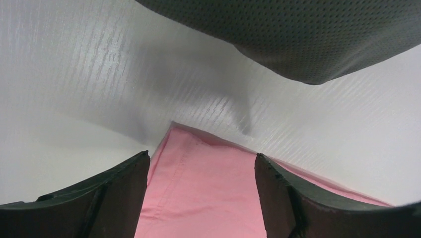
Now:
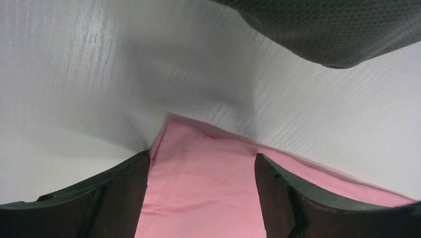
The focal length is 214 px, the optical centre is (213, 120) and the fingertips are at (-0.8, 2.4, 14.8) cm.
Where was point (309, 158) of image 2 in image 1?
[299, 166]
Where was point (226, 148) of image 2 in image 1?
[223, 154]
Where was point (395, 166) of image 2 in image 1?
[378, 175]
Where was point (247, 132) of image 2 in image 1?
[242, 140]
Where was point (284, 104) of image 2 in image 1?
[274, 114]
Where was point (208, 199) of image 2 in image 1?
[206, 205]
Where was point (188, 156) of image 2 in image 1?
[188, 161]
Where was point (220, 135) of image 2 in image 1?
[217, 142]
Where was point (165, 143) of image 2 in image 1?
[167, 149]
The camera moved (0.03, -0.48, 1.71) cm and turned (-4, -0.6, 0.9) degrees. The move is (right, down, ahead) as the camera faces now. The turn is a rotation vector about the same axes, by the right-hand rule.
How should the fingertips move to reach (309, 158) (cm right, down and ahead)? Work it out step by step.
Same point in image 1: (299, 166)
Lens distortion: small
With the camera's turn undone = (299, 166) rotated by (4, 0.6, -0.9) degrees = (301, 149)
Shift in y = 149 - 158 = -9 px, too small to triangulate
Depth by eye ~ 17.2 cm
Right of the camera = (x - centre x) * depth / focal length = (309 - 213) * 17.2 / 214 = 7.7 cm
Down from the camera = (y - centre y) * depth / focal length = (158 - 120) * 17.2 / 214 = 3.1 cm
From the fingertips = (right, down, depth) - fingertips = (7.7, 3.1, 17.2) - (-0.8, 2.4, 14.8) = (8.5, 0.7, 2.4) cm
Between the fingers? no
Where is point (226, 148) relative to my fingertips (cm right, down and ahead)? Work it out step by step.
Same point in image 1: (223, 154)
Lens distortion: small
With the camera's turn undone = (223, 154) rotated by (4, 0.6, -0.9) degrees = (226, 139)
Shift in y = 139 - 148 = -9 px, too small to triangulate
Depth by eye ~ 15.2 cm
Right of the camera = (x - centre x) * depth / focal length = (226 - 213) * 15.2 / 214 = 0.9 cm
Down from the camera = (y - centre y) * depth / focal length = (148 - 120) * 15.2 / 214 = 2.0 cm
From the fingertips = (right, down, depth) - fingertips = (0.9, 2.0, 15.2) - (-0.8, 2.4, 14.8) = (1.7, -0.4, 0.4) cm
Between the fingers? maybe
